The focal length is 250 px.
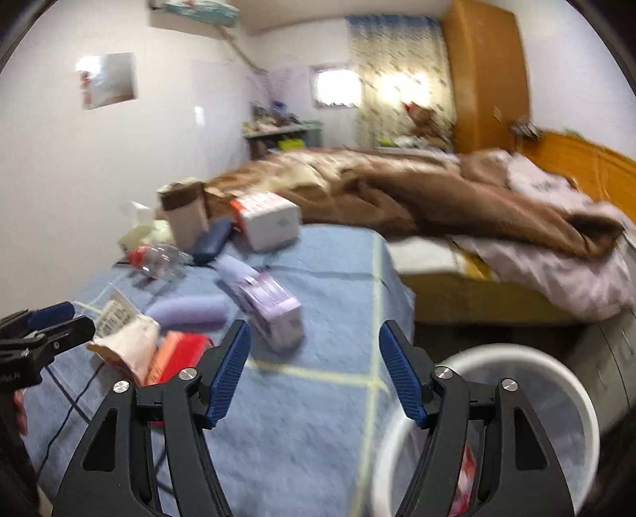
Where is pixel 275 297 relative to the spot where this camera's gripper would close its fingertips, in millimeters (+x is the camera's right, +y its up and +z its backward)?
(-34, 6, -92)

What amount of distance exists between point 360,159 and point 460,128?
1358mm

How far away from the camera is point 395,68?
70.29 inches

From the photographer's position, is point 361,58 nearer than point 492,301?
No

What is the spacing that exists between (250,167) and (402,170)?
0.907 m

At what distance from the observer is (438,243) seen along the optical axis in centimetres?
56.6

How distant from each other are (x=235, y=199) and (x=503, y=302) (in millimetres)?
882

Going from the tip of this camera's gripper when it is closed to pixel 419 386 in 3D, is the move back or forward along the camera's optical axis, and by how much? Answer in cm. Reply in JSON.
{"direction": "back", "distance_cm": 6.2}

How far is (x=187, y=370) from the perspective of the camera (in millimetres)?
73

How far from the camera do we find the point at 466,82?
4.120ft

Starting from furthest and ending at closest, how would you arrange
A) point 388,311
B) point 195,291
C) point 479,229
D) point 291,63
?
1. point 291,63
2. point 479,229
3. point 195,291
4. point 388,311

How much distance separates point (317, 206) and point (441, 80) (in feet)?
7.645

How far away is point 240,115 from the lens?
2111mm

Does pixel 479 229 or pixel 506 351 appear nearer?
pixel 506 351

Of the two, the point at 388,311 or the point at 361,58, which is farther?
the point at 361,58

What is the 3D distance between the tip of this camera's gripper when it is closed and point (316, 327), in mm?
127

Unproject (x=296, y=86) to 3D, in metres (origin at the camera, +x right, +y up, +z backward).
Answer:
(-0.166, 1.967, -2.196)

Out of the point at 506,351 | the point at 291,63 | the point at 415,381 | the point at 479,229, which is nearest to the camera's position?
the point at 415,381

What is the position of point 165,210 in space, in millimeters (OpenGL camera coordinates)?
(-278, 101, -398)

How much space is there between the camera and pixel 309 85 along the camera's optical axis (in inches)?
85.34

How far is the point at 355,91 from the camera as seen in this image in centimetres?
207.1

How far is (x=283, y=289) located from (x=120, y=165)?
1.513 metres

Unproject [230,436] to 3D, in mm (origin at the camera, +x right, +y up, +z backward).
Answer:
(-66, -140, -155)

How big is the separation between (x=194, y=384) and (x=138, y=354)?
17.2 centimetres

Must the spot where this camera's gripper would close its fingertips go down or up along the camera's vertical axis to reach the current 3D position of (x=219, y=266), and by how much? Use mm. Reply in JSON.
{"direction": "up", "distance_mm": 33}

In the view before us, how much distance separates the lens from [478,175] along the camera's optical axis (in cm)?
69.3

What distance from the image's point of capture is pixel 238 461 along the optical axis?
5.38 inches
